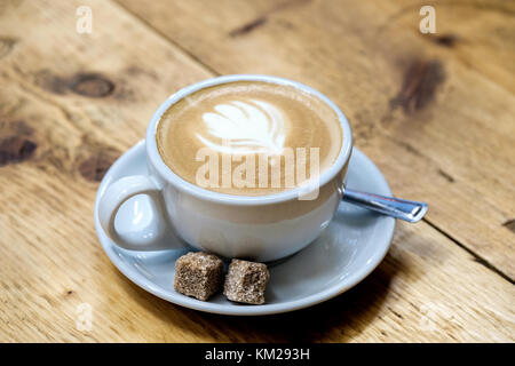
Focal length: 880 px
The estimate for the length of the cup rim is 0.100 m.
Along its longest axis, the white saucer measures 0.147 m.
Measured across, the white coffee cup comes to 0.119 m.
